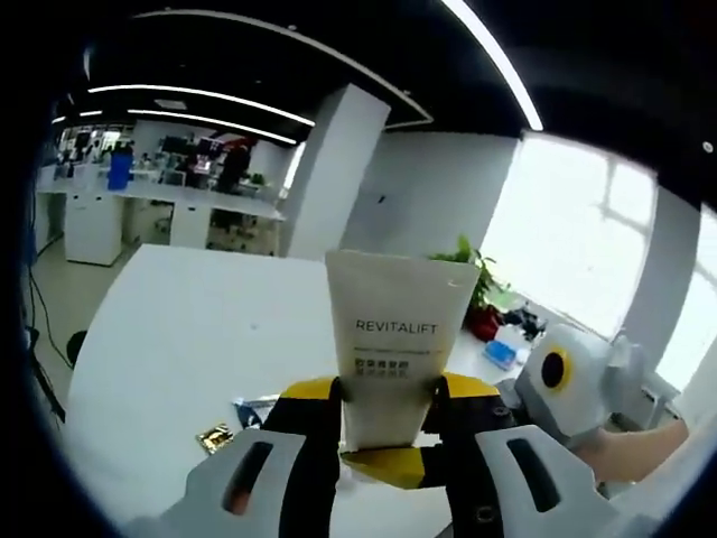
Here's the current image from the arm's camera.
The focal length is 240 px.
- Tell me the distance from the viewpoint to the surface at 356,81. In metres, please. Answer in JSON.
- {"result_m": 2.144}
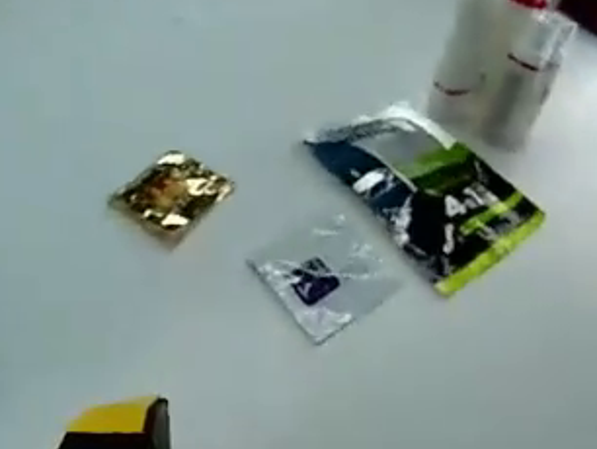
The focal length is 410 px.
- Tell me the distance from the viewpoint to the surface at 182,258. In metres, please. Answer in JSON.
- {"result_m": 0.222}
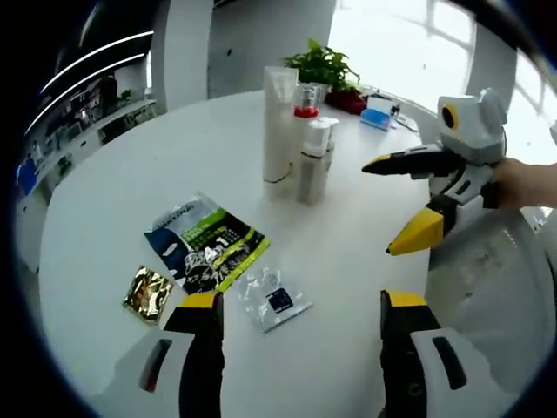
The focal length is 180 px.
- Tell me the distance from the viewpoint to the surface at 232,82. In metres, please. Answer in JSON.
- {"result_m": 2.313}
